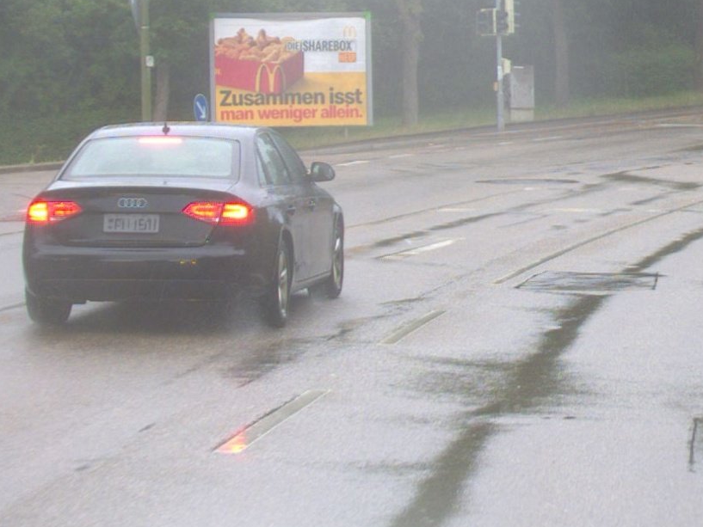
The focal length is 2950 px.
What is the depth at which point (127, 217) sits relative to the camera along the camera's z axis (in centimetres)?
1924

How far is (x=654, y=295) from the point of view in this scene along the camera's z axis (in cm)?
2340

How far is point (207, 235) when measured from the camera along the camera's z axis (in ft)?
62.8

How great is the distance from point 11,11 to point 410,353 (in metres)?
55.9

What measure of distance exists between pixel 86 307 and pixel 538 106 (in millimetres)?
53176

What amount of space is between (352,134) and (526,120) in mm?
4080

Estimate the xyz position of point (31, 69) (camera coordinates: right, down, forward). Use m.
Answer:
(-7.61, -4.62, 70.73)

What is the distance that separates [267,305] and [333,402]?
4.13 m

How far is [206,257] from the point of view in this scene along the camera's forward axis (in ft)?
62.8

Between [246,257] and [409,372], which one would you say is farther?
[246,257]

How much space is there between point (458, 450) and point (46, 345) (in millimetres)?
6028

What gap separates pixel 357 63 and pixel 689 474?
5710cm

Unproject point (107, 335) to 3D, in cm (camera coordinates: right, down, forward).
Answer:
(-159, 47, 1944)

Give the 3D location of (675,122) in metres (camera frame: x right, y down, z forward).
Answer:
(7.71, -3.34, 69.99)

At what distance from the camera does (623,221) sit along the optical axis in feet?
114

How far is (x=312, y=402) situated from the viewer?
1555 cm

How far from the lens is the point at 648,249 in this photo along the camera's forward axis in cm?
2961

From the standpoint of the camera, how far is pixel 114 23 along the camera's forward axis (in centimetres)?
7192

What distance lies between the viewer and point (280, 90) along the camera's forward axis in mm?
69066
